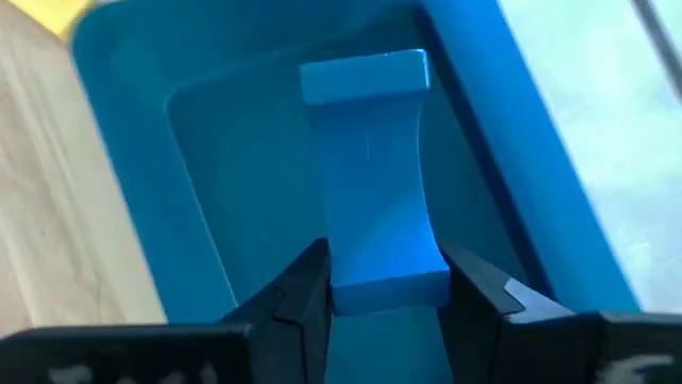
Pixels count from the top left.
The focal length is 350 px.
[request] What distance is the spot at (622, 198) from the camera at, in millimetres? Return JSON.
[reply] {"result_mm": 227}
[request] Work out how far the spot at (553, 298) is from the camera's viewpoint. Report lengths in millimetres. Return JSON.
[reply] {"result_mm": 206}
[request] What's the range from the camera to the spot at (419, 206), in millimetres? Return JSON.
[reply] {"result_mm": 93}
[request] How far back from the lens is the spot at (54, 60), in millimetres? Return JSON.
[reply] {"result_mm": 204}
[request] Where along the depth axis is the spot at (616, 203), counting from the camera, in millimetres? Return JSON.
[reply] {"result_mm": 227}
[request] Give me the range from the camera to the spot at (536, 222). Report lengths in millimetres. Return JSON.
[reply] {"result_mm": 197}
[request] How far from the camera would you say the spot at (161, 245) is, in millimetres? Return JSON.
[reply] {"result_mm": 145}
